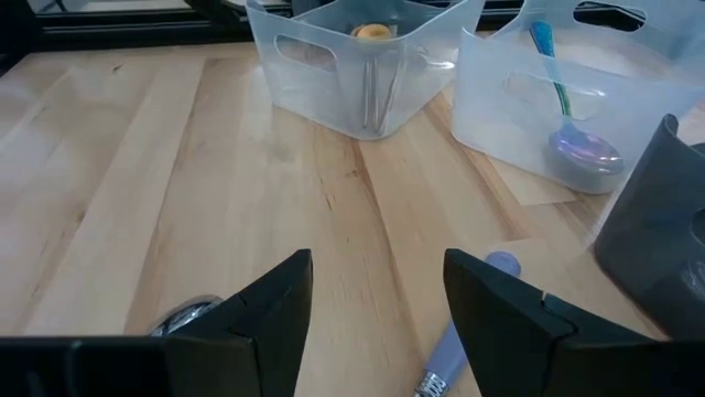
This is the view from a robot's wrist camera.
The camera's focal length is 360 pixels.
forward gap from the gripper tips along the gripper's pointing direction to the iridescent spoon @ (578, 147) (inches):
5.1
required lateral move for the iridescent spoon @ (578, 147):
right
gripper line to the iridescent spoon @ (578, 147), vertical (wrist cam) (inches; use signs: + is up):
+0.3
